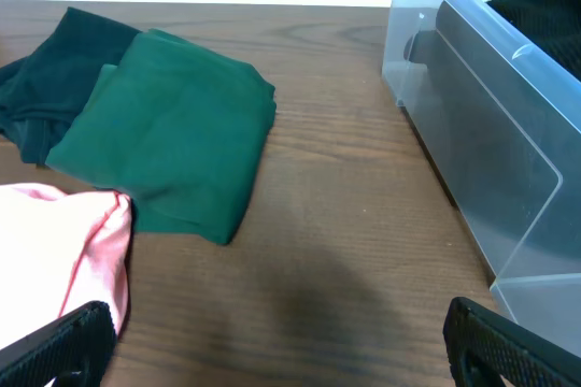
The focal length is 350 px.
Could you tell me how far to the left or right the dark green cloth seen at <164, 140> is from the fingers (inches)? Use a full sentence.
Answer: The TCP must translate sideways to align with the dark green cloth seen at <164, 140>, by 2.8 inches to the left.
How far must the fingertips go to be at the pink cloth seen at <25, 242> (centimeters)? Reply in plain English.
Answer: Straight-line range from the fingertips to the pink cloth seen at <25, 242>: 17.6 centimeters.
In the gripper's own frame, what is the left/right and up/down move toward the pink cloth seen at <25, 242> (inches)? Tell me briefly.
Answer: You'd move 5.6 inches to the left and 1.6 inches down.
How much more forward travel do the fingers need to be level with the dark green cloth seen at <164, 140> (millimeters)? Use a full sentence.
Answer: The fingertips would draw level with the dark green cloth seen at <164, 140> after a forward move of 159 millimeters.
